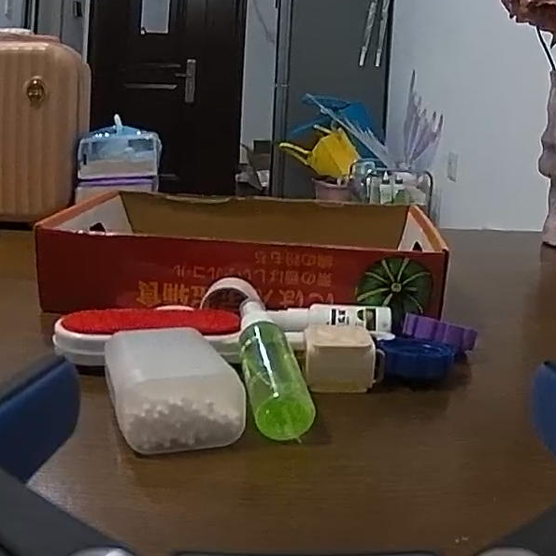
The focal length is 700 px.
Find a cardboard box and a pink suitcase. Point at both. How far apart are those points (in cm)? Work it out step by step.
Cardboard box: at (121, 249), depth ≈ 53.7 cm
Pink suitcase: at (12, 92), depth ≈ 81.4 cm
Offset across the image ≈ 28.5 cm
Depth offset = 81.4 − 53.7 = 27.7 cm
Distance = √(offset across the image² + depth offset²) = √(28.5² + 27.7²) = 39.7 cm
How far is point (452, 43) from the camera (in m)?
2.366
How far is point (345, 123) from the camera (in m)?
3.052
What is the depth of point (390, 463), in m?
0.344
